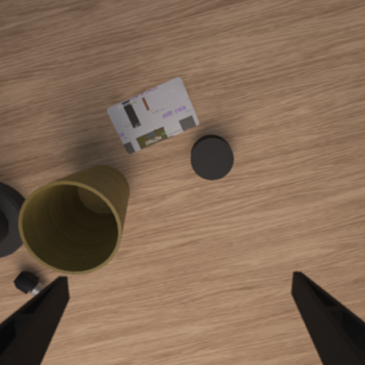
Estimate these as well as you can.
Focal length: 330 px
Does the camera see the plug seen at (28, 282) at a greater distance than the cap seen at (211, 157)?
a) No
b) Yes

b

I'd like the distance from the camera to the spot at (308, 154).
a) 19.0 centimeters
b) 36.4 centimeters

b

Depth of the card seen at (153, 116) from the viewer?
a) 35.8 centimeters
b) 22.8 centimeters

a

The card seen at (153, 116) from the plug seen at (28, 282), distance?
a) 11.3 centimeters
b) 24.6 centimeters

b

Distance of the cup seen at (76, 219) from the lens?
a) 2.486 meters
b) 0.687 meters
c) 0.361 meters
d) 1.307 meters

c

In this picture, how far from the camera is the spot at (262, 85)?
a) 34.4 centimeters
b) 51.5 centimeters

a

